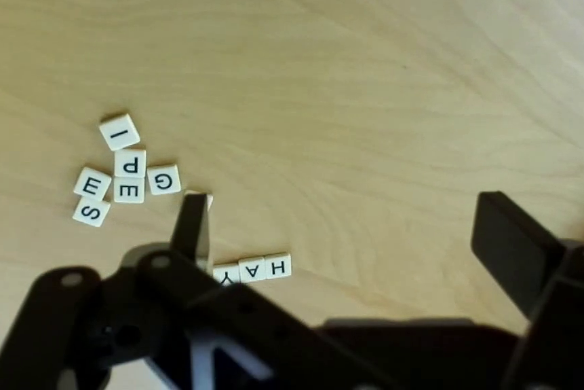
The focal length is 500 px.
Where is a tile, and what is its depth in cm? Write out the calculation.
Position in the image: (119, 130)
Endpoints: (104, 138), (135, 127)
Size in the image = √((135 − 104)² + (138 − 127)²) = 33 px
True size ≈ 1.9 cm
Distance = focal length × true size ÷ size in the image = 500 × 1.9 ÷ 33 = 28.8 cm
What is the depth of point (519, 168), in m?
0.35
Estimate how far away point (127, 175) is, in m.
0.31
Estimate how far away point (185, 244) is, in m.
0.13
